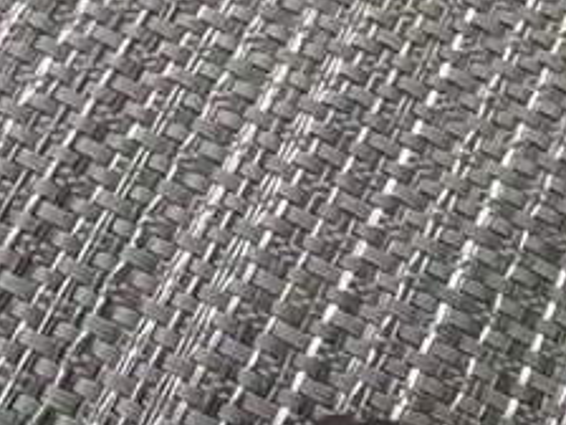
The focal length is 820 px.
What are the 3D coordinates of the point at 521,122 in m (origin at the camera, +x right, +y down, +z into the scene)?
(0.034, -0.012, 0.118)

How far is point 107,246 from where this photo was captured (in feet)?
0.338

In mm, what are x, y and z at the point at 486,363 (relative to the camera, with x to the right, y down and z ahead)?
(27, 20, 107)

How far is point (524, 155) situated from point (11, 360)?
0.243ft

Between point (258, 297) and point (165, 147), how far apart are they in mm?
23

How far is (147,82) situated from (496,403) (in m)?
0.062

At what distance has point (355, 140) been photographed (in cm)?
11.3

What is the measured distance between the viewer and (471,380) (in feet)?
0.349

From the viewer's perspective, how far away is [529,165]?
116 millimetres

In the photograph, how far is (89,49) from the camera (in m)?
0.110

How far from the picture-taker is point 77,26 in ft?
0.362

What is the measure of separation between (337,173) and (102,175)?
0.101 ft

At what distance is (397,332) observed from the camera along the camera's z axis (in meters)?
0.106

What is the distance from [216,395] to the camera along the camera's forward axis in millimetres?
100

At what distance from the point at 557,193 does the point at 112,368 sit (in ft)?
0.214

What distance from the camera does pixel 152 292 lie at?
0.337 feet

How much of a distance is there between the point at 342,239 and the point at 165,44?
35 mm

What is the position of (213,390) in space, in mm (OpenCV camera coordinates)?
(-9, 22, 101)
